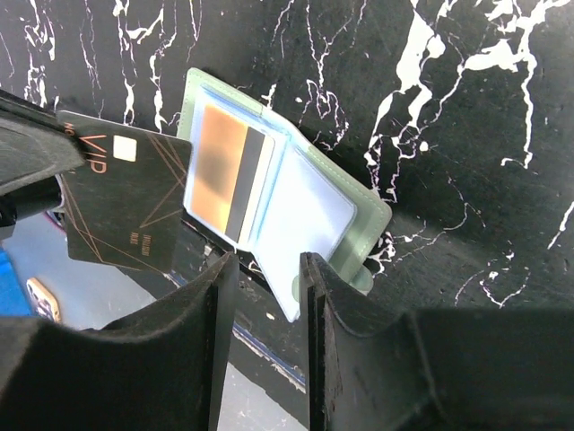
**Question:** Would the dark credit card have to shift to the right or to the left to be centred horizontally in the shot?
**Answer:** right

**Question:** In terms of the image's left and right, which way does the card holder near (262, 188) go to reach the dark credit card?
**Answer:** left

